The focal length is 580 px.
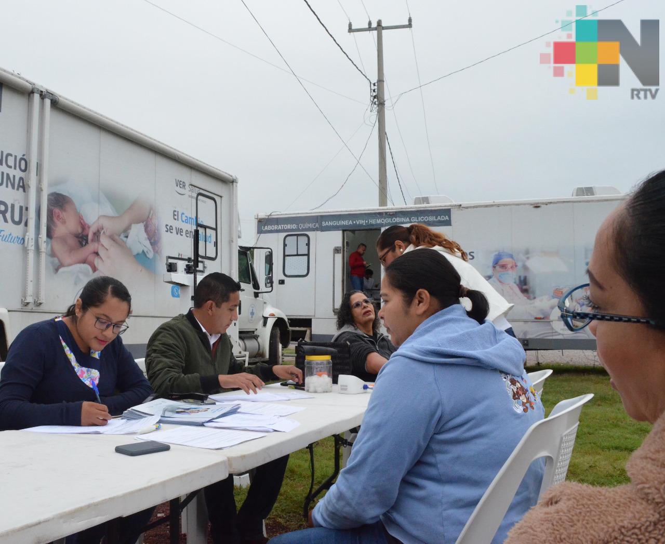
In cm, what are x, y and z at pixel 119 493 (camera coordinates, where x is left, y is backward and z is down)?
(47, -128, 49)

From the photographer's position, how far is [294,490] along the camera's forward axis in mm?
4168

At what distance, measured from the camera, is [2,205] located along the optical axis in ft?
13.0

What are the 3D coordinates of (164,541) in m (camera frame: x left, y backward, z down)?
(0.95, -3.28, 1.53)

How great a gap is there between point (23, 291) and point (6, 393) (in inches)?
80.8

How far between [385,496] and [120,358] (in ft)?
6.28

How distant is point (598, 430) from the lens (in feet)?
18.4

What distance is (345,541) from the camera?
1.62 meters

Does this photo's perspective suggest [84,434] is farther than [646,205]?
Yes

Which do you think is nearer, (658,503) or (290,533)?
(658,503)

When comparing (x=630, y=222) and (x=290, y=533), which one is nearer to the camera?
(x=630, y=222)

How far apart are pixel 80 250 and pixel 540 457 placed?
410 cm

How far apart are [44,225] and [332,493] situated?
3.55 metres

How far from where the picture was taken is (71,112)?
184 inches

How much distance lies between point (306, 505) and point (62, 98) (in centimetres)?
354

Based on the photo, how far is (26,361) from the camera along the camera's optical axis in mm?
2434

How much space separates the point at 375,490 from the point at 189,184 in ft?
17.5

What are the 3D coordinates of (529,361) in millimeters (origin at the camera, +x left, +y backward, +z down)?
(-3950, -11609, 1795)

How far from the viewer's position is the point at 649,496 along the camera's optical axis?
562 millimetres

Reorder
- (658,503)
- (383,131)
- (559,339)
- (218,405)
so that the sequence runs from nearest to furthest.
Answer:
1. (658,503)
2. (218,405)
3. (559,339)
4. (383,131)

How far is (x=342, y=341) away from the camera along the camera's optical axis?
3994 millimetres

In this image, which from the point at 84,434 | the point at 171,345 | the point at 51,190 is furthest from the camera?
the point at 51,190

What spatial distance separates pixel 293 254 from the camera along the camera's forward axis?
35.9ft
